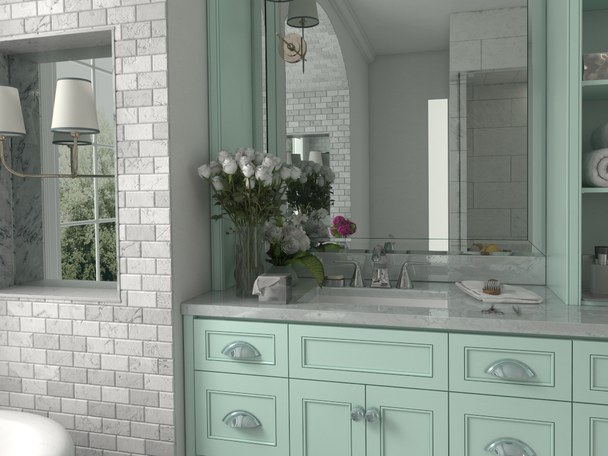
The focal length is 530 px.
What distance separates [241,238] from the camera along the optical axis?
2.23 metres

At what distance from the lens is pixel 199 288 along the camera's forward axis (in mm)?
2313

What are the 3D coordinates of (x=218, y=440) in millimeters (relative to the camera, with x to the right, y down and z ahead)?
(-347, 949, 2129)

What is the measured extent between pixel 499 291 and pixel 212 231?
1.27 m

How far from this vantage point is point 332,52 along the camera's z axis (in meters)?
2.69

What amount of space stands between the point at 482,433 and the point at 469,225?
99 centimetres

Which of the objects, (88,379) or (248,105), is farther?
(248,105)

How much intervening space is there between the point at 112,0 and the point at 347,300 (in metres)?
1.63

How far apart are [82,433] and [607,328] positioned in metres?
2.06

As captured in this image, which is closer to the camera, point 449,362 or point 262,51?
point 449,362

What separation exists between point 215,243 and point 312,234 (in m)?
0.56

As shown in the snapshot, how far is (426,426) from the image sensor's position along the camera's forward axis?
6.29 ft

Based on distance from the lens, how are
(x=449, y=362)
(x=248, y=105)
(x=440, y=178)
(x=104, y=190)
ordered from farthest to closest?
(x=248, y=105), (x=440, y=178), (x=104, y=190), (x=449, y=362)

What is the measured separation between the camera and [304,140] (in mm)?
2739

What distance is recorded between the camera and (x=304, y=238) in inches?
99.2

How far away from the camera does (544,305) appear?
2035 mm

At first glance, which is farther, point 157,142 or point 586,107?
point 586,107

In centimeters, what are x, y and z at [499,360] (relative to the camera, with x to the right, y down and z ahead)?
(68, 54, 184)

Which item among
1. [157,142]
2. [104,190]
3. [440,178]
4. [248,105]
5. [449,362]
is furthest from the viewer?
[248,105]

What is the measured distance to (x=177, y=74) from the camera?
213cm

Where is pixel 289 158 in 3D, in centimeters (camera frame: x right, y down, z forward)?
(-8, -25, 276)

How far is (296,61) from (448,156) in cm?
92

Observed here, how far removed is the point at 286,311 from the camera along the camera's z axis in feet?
6.66
